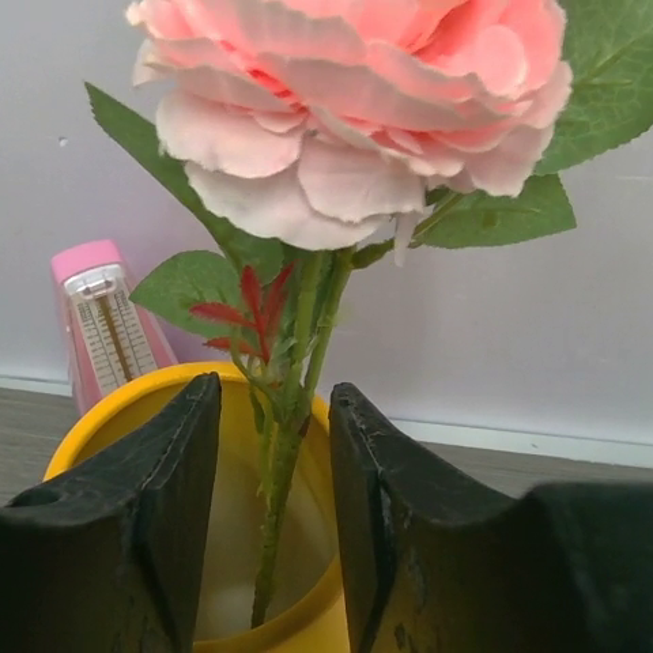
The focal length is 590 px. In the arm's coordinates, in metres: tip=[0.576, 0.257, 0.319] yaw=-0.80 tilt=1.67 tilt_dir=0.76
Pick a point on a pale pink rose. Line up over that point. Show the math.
Pale pink rose: pixel (350, 102)
Going straight down, the gripper lands at: (271, 394)
Error right in the picture: about 0.014 m
Error up in the picture: about -0.010 m (measured in the arm's xy plane; from this camera angle, the point appears above the landing spot)
Picture right, in the arm's axes = (cos(yaw), sin(yaw)) = (cos(-0.80), sin(-0.80)) = (0.697, -0.717)
Picture up, in the arm's axes = (-sin(yaw), cos(yaw)) = (0.717, 0.697)
Move = error right * picture right + error up * picture up = 0.014 * (0.697, -0.717) + (-0.010) * (0.717, 0.697) = (0.003, -0.017) m
Target = tip + move = (0.576, 0.257) + (0.003, -0.017) = (0.579, 0.240) m
Length of the move = sqrt(0.003^2 + (-0.017)^2) = 0.017 m
Lined up before moving (within 0.02 m)? 0.017 < 0.02, so yes
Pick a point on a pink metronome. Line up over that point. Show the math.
Pink metronome: pixel (117, 346)
Going straight down, the gripper lands at: (271, 394)
Error right in the picture: about -0.100 m
Error up in the picture: about 0.148 m
Picture right, in the arm's axes = (cos(yaw), sin(yaw)) = (cos(-0.80), sin(-0.80)) = (0.697, -0.717)
Picture up, in the arm's axes = (-sin(yaw), cos(yaw)) = (0.717, 0.697)
Move = error right * picture right + error up * picture up = -0.100 * (0.697, -0.717) + 0.148 * (0.717, 0.697) = (0.036, 0.175) m
Target = tip + move = (0.576, 0.257) + (0.036, 0.175) = (0.612, 0.432) m
Length of the move = sqrt(0.036^2 + 0.175^2) = 0.179 m
Lined up before moving (within 0.02 m)? 0.179 >= 0.02, so no
